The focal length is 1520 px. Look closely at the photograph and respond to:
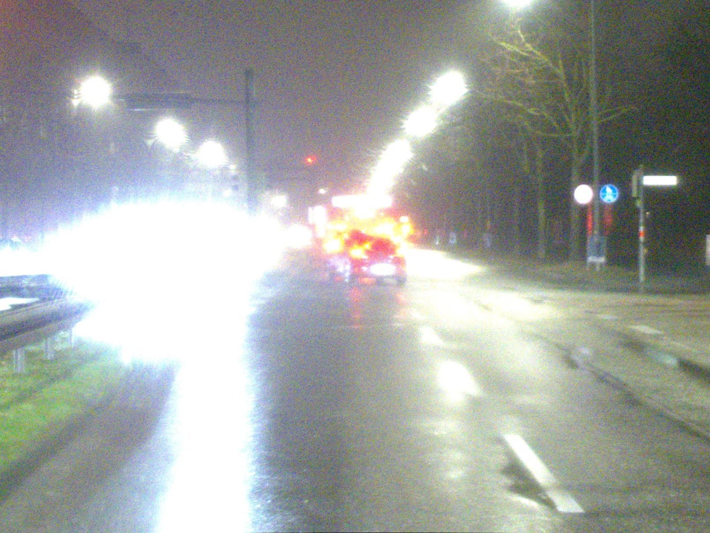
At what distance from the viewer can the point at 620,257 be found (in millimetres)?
52575

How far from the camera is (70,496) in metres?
9.04

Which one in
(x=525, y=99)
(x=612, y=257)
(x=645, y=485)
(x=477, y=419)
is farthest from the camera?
(x=525, y=99)

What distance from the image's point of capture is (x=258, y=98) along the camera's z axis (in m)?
45.3

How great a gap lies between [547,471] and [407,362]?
306 inches

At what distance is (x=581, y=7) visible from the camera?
5622 cm

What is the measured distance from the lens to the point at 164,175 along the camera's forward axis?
42.0m

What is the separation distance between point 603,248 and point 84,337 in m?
38.2

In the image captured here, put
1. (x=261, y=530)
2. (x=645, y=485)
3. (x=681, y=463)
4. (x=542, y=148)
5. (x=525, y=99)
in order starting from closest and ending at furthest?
(x=261, y=530), (x=645, y=485), (x=681, y=463), (x=525, y=99), (x=542, y=148)

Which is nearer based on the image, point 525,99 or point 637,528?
point 637,528

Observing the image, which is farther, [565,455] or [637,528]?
[565,455]

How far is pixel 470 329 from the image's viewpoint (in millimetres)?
22422

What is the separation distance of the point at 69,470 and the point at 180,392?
4561mm

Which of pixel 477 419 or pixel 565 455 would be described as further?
pixel 477 419

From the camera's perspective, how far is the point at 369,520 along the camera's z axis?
8.32 metres

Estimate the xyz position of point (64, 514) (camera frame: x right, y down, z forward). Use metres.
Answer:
(-1.61, 1.37, 8.47)

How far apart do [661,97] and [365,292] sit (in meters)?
17.9

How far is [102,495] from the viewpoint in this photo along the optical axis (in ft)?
29.7

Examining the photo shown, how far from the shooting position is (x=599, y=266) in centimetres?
5264

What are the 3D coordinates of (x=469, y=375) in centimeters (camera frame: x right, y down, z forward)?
(120, 114, 1591)

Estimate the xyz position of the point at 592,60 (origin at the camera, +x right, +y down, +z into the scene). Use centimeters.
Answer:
(916, -788, 5850)

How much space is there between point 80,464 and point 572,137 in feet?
159

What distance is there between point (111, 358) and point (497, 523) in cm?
800
